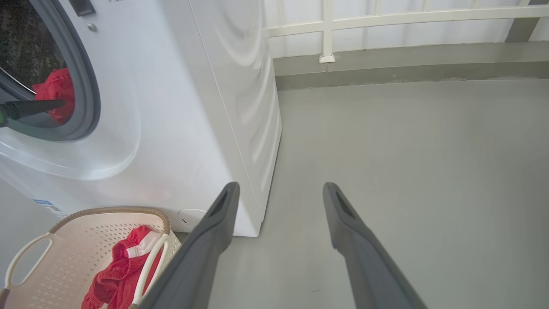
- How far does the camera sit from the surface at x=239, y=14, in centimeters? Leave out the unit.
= 33.4
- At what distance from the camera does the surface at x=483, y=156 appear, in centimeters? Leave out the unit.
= 52.7
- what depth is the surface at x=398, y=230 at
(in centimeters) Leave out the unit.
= 42.8
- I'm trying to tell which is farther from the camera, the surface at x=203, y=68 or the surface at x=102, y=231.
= surface at x=102, y=231
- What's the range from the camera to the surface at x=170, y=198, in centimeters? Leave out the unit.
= 38.7
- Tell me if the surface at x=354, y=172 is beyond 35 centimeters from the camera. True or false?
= True
